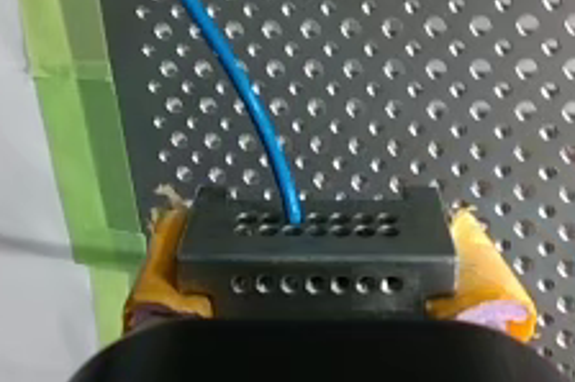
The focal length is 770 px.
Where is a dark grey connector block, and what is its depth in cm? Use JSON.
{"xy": [317, 242], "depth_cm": 12.1}
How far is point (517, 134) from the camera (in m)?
0.357
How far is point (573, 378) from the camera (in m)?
0.393
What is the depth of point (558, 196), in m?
0.362
